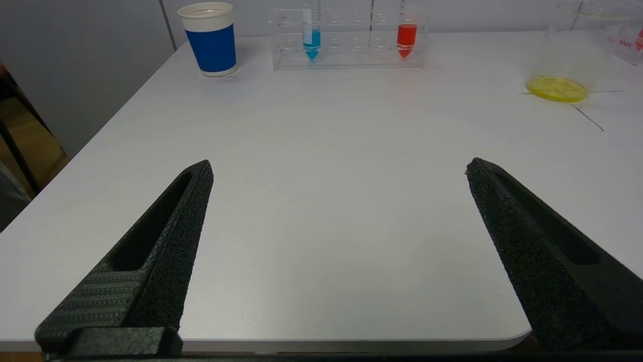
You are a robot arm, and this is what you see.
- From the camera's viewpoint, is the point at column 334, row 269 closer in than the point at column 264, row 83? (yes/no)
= Yes.
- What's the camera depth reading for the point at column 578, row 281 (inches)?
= 2.7
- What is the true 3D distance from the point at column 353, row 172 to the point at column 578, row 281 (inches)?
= 10.6
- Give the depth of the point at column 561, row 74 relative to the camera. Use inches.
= 17.1
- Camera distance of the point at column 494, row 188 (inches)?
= 4.1
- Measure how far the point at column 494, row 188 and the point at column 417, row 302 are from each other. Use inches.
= 6.0
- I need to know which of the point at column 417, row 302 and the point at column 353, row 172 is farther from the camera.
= point at column 353, row 172
